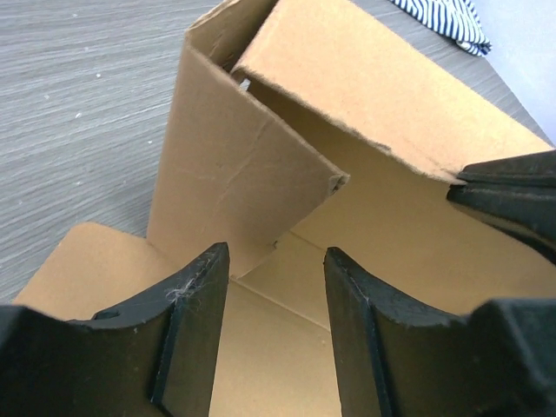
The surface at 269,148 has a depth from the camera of 4.4in.
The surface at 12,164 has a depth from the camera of 8.8in.
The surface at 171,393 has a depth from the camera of 2.9in.
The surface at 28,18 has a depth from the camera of 10.5in.
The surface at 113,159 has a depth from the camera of 9.9in.
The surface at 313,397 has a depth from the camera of 9.6in.
